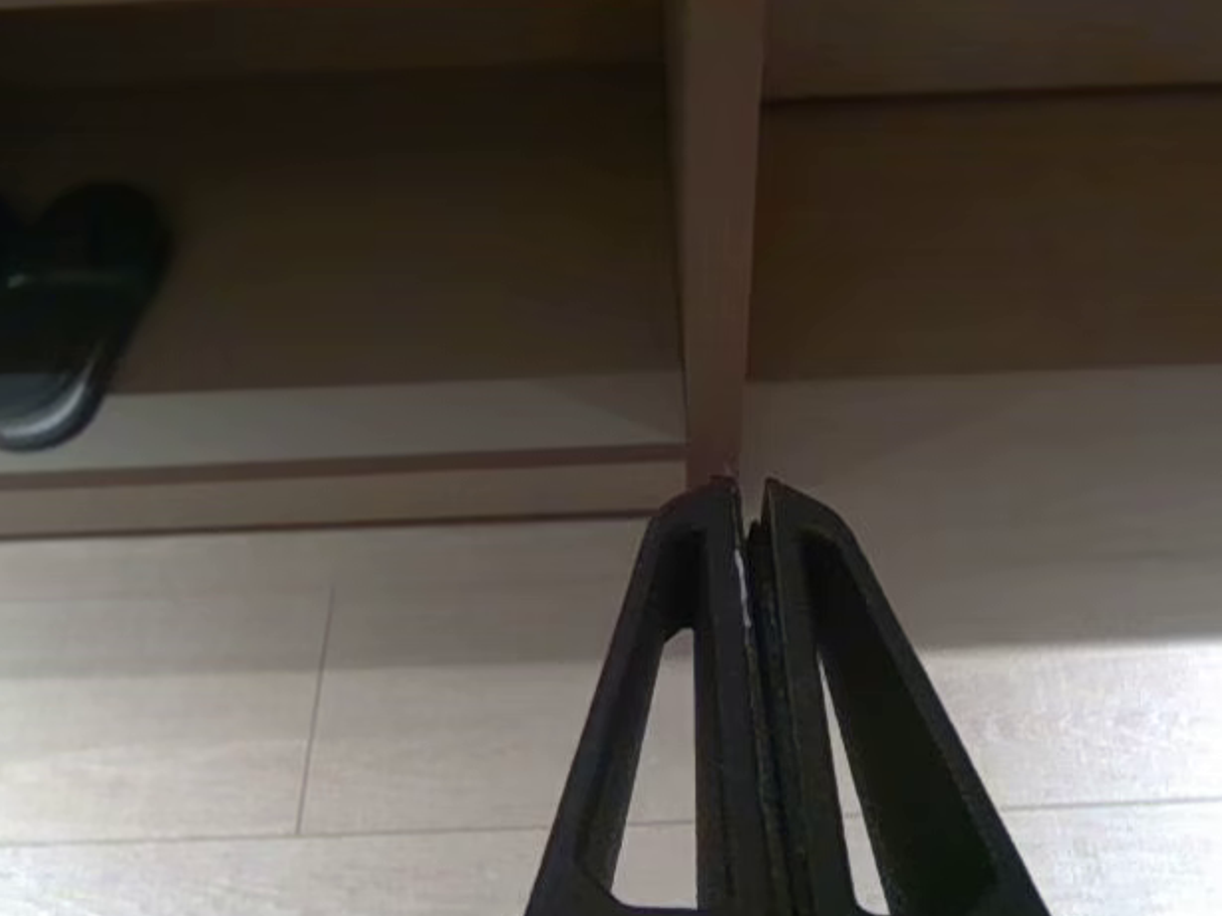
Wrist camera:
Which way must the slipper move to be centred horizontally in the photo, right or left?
Right.
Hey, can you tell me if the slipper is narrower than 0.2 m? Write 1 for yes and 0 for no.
1
